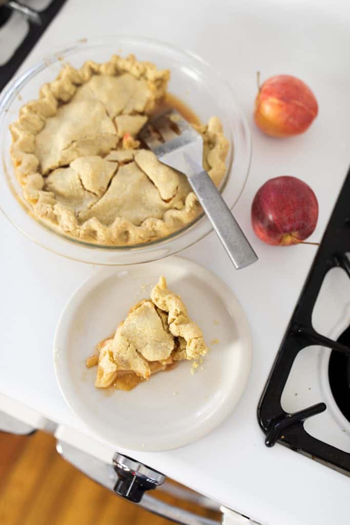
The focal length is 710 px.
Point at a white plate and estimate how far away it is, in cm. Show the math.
Location: (163, 392)
Edge pixels: (53, 355), (250, 361)
Size in the image = √((250 - 53)² + (361 - 355)²) = 197 px
Physical size ≈ 18.4 cm
Distance = focal length · physical size / size in the image = 710 · 18.4 / 197 = 66.3 cm
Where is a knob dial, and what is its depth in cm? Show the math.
Location: (134, 478)
Edge pixels: (114, 466), (154, 488)
Size in the image = √((154 - 114)² + (488 - 466)²) = 46 px
Physical size ≈ 4.3 cm
Distance = focal length · physical size / size in the image = 710 · 4.3 / 46 = 66.4 cm
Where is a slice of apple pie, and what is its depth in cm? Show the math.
Location: (149, 341)
Edge pixels: (95, 384), (187, 310)
Size in the image = √((187 - 95)² + (384 - 310)²) = 118 px
Physical size ≈ 10.8 cm
Distance = focal length · physical size / size in the image = 710 · 10.8 / 118 = 65.0 cm
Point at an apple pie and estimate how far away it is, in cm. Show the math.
Location: (106, 156)
Edge pixels: (38, 99), (184, 223)
Size in the image = √((184 - 38)² + (223 - 99)²) = 192 px
Physical size ≈ 19.3 cm
Distance = focal length · physical size / size in the image = 710 · 19.3 / 192 = 71.4 cm
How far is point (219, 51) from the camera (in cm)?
81.1
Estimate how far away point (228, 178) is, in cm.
71.4
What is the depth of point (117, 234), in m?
0.671
